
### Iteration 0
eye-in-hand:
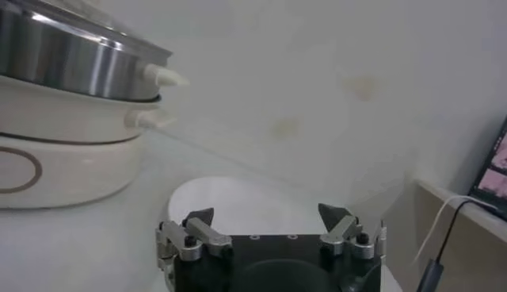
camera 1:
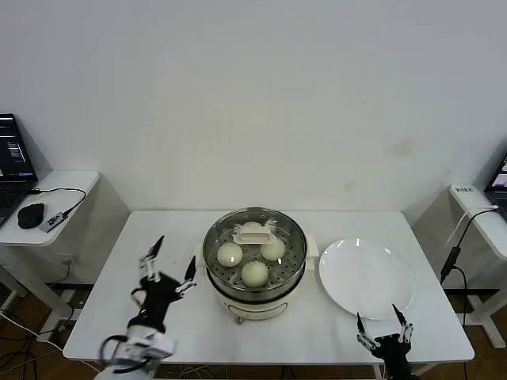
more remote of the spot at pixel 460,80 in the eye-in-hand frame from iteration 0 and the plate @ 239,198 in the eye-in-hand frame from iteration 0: the spot at pixel 460,80 in the eye-in-hand frame from iteration 0
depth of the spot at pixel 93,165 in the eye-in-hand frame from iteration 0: 0.32 m

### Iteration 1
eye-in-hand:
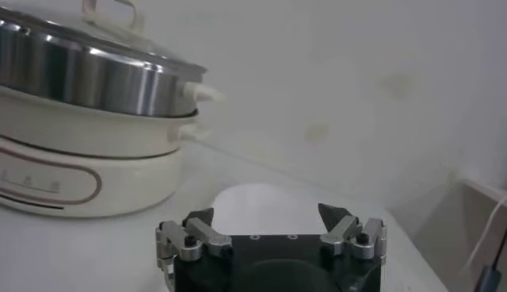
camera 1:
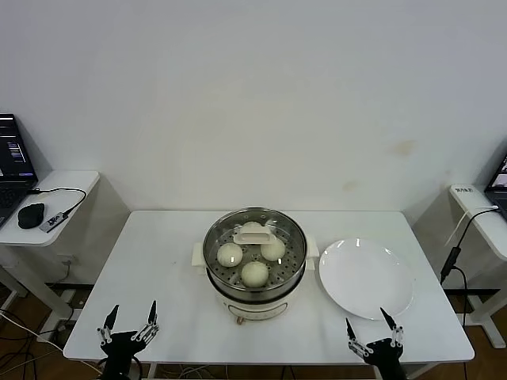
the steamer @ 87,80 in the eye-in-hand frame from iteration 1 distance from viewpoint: 0.27 m
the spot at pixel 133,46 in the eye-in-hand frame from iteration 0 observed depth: 0.30 m
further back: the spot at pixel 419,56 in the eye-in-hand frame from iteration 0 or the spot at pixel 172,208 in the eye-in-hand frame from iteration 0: the spot at pixel 419,56 in the eye-in-hand frame from iteration 0
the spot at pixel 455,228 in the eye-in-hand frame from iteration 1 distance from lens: 0.71 m
